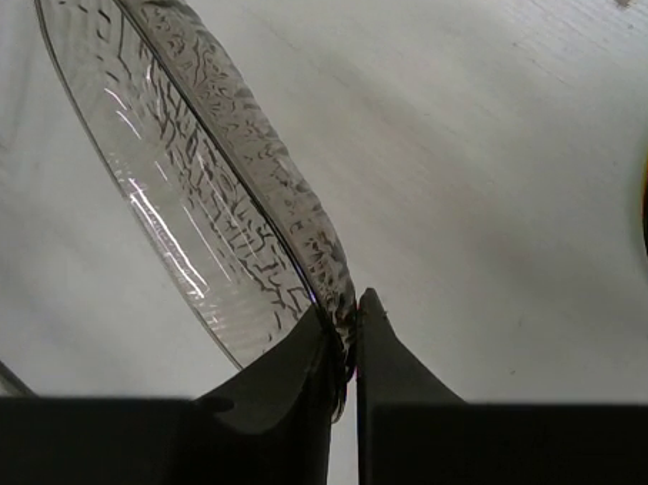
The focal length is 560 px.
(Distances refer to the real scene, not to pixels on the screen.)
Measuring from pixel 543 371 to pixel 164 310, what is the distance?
248mm

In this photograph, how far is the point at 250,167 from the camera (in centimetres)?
13.9

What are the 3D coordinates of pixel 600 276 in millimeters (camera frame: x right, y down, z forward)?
(127, 15, 246)

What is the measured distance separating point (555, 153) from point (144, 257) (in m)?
0.269

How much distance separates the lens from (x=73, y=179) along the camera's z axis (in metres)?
0.393

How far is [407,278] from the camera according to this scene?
11.60 inches

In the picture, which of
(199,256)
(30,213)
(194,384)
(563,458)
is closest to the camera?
(563,458)

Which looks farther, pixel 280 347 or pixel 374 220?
pixel 374 220

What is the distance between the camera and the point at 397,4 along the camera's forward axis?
253mm

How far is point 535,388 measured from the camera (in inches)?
10.98

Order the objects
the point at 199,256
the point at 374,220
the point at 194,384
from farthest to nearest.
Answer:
1. the point at 194,384
2. the point at 374,220
3. the point at 199,256

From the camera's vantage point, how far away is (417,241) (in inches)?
11.24

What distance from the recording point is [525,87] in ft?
0.779

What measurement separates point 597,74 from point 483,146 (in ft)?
0.187

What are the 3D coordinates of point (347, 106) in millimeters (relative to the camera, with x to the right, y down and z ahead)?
(12, -68, 281)

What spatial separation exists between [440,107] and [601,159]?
0.076 m

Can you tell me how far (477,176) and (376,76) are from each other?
0.225ft

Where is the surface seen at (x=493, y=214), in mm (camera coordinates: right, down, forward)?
(81, -13, 262)

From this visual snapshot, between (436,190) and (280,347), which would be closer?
(280,347)

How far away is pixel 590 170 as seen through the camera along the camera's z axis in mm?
235

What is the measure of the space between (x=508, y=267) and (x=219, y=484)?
24.4cm

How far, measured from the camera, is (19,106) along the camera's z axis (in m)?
0.396

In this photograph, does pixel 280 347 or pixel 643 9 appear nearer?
pixel 280 347
